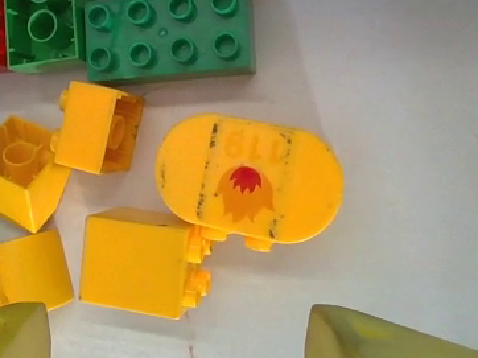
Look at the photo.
Mirror the photo across its vertical centre line. From the orange-yellow brick seen at <23, 270>, which way is the yellow brick seen at <143, 255> now, left or right?
Answer:
left
Someone behind the camera has a finger on the yellow brick seen at <143, 255>. Should I tell them to slide it right or left to reach the orange-yellow brick seen at <23, 270>?
Answer:
left
